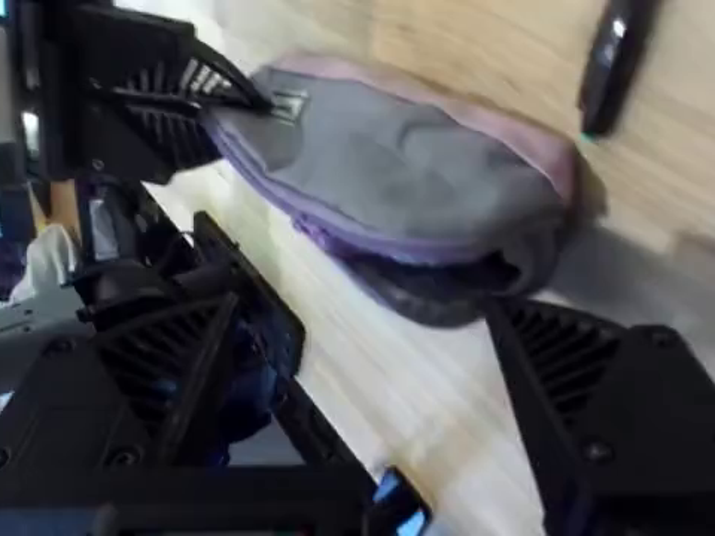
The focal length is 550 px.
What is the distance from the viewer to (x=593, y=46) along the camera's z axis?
8.32 inches

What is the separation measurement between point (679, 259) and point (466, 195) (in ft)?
0.294

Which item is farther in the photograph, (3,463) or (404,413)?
(404,413)

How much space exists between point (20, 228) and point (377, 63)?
265.3 centimetres

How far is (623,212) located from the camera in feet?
0.754

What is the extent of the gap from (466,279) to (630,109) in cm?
9.3

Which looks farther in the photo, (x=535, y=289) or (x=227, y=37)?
(x=227, y=37)

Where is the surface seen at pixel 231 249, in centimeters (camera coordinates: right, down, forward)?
(-12.5, -1.9, 54.1)

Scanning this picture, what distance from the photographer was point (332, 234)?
0.227 metres

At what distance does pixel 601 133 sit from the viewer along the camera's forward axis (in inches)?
8.71

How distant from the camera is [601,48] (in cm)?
20.8

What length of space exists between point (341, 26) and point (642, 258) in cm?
22.1

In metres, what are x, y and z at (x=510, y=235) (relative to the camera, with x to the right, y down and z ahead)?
(0.058, -0.012, 0.209)

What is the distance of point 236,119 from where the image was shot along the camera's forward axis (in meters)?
0.290

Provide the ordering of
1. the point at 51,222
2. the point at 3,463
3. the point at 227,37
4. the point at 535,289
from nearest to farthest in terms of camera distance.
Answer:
the point at 3,463 → the point at 535,289 → the point at 227,37 → the point at 51,222

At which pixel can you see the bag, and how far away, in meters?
(410,164), 0.228 meters

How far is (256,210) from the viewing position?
0.489 meters

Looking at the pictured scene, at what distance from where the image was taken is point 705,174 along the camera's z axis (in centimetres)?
20.2
